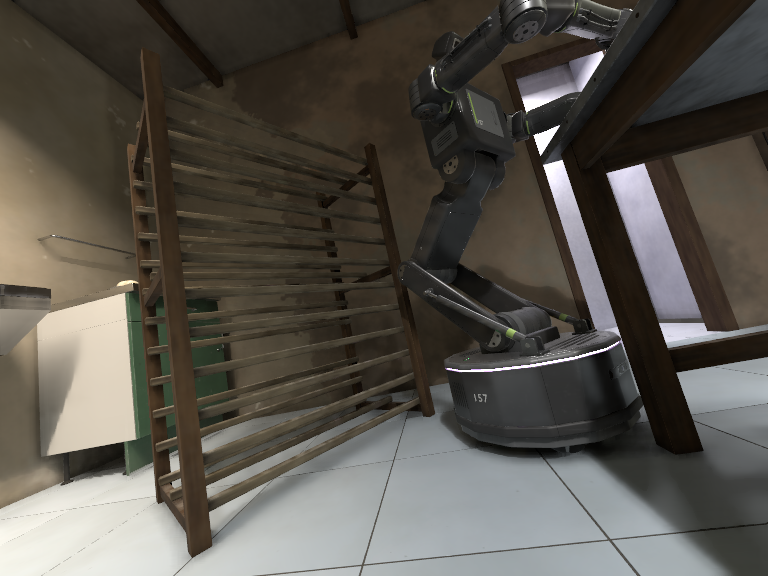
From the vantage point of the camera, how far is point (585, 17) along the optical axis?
2.190 feet

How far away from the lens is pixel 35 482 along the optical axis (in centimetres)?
136.3

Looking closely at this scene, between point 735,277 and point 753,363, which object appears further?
point 735,277

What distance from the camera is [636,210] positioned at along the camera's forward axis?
8.580 ft

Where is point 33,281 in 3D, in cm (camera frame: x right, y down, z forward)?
(-180.8, -3.4, 152.1)

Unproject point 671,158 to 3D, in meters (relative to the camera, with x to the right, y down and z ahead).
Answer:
(1.727, -0.778, 1.772)

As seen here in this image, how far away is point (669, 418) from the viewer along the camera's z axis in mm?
639

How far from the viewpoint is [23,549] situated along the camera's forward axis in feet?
2.737

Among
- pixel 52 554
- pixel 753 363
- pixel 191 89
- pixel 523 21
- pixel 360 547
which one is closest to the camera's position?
pixel 360 547

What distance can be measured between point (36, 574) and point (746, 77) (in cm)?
195.4

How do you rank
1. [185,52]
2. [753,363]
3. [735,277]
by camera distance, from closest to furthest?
[753,363] → [735,277] → [185,52]

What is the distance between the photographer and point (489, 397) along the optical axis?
77.7 cm

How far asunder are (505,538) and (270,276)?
104.5 centimetres

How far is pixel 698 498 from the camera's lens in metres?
0.499

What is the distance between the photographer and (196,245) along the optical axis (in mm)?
2267

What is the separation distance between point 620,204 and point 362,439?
3165 millimetres

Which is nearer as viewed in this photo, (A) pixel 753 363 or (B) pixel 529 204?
(A) pixel 753 363

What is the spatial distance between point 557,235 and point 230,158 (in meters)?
2.427

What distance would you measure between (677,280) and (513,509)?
110.41 inches

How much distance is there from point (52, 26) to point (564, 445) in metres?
3.451

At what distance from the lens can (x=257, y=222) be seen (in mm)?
1398

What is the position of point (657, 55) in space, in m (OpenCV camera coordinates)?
(0.430, -0.366, 0.464)

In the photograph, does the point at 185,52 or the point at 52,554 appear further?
the point at 185,52
